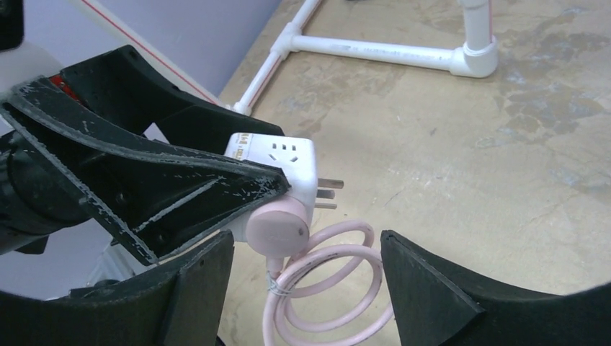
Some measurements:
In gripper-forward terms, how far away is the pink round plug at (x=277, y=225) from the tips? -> approximately 0.6 in
